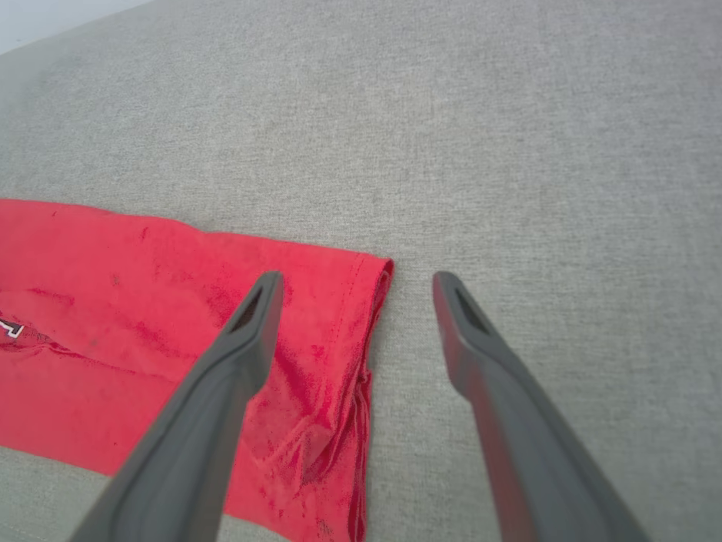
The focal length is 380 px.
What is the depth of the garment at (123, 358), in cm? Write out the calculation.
True size ≈ 14.4 cm
Opposite edges: (104, 472), (148, 217)
Size in the image = sqrt((148 - 104)^2 + (472 - 217)^2) = 259 px
Distance = focal length * true size / size in the image = 380 * 14.4 / 259 = 21.1 cm
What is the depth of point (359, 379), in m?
0.176
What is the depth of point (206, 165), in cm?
25.3
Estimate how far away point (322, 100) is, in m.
0.249
